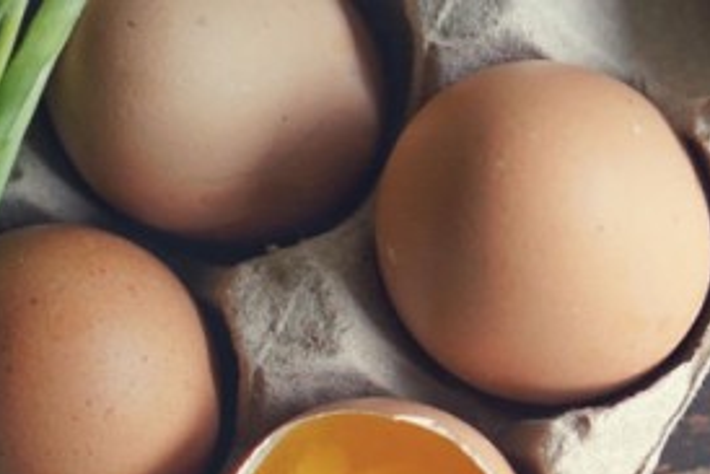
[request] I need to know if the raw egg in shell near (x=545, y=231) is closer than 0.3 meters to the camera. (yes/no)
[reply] no
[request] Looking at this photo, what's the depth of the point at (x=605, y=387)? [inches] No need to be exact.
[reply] around 16 inches
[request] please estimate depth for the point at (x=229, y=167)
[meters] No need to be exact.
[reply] around 0.39 meters
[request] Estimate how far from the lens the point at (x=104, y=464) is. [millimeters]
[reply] around 384 millimeters
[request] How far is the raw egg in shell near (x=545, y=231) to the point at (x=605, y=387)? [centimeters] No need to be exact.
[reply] around 3 centimeters
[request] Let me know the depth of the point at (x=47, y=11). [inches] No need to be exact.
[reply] around 15 inches
